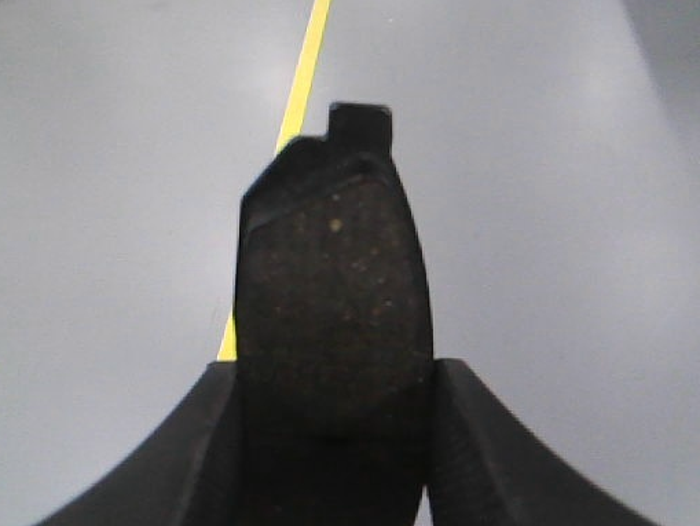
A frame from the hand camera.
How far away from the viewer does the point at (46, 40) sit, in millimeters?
2266
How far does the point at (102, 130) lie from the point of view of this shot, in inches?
74.1
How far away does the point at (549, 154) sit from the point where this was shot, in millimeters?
1717
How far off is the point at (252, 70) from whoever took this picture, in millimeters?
2063
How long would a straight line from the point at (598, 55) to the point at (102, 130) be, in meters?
1.461
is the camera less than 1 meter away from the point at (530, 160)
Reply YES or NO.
NO
